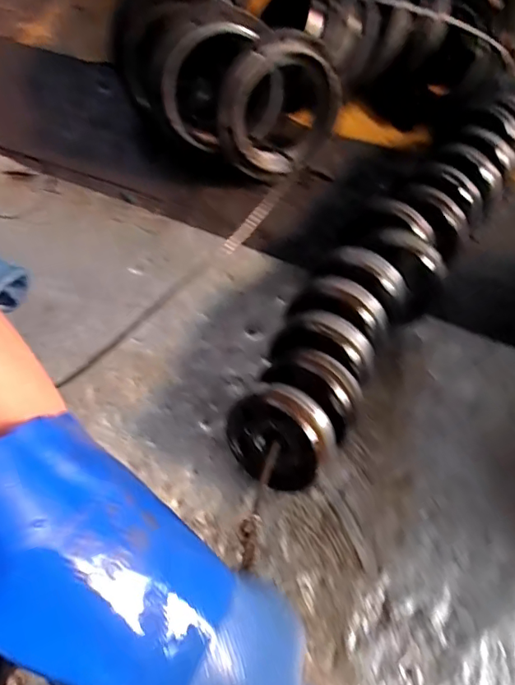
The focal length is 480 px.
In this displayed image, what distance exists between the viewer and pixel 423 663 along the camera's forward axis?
20.22 inches

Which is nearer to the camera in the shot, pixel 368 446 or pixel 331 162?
pixel 368 446

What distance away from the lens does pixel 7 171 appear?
28.94 inches

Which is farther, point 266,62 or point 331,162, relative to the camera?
point 331,162

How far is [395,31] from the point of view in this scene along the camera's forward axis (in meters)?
0.719

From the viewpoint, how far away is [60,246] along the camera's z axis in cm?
70.3

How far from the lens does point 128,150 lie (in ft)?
2.488

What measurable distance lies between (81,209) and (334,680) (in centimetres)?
67.4

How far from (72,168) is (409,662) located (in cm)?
78.7

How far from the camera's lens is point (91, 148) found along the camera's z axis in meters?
0.781

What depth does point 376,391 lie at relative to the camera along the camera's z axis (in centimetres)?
60.7

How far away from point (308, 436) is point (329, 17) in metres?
0.579

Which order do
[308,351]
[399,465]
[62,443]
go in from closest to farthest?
[62,443], [308,351], [399,465]

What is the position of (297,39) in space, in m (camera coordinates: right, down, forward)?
(0.051, -0.392, 0.624)

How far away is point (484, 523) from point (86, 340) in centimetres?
54.9

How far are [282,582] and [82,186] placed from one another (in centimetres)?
60.7

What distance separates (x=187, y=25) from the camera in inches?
23.57

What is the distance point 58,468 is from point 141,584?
0.052 metres

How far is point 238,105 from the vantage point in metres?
0.645

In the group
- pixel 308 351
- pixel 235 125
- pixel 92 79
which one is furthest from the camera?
pixel 92 79

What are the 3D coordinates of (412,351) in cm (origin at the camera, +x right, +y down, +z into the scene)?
(20.0, 1.2, 62.3)

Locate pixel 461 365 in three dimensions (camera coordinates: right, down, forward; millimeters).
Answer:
(265, 29, 631)

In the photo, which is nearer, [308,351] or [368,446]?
[308,351]
